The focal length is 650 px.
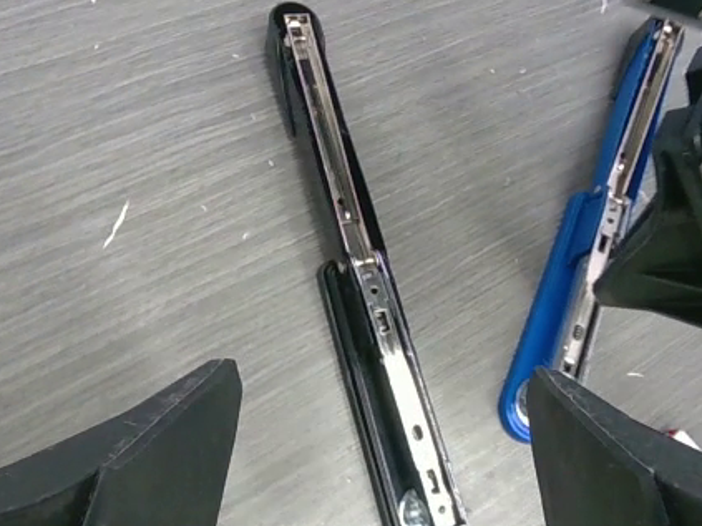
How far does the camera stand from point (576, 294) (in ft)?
1.139

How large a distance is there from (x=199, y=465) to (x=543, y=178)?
0.321 meters

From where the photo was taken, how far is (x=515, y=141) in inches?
15.48

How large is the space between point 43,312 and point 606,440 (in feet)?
0.911

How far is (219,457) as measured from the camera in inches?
5.23

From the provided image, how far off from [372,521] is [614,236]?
8.05 inches

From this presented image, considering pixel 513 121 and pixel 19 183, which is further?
pixel 513 121

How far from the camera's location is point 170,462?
0.103 metres

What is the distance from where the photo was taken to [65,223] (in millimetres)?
319

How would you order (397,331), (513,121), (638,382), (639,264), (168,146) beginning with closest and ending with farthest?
(639,264)
(397,331)
(168,146)
(638,382)
(513,121)

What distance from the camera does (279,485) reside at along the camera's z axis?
1.016 ft

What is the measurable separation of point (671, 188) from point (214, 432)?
0.191 m

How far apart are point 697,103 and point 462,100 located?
0.592 feet

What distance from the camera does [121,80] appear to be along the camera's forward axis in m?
0.344

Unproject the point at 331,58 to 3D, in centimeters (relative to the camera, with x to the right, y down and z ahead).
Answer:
(-1.1, -11.5, 37.7)

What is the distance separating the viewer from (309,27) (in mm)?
343

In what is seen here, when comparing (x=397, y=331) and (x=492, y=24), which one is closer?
(x=397, y=331)

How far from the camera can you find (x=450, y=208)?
371 mm

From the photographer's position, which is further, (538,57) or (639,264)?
(538,57)

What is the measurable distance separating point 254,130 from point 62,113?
9.4 cm

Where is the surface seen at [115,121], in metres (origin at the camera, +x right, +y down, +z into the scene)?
(-0.118, -0.070, 0.338)

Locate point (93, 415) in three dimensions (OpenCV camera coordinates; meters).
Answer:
(-0.117, 0.070, 0.299)

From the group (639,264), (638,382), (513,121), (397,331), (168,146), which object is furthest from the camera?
(513,121)
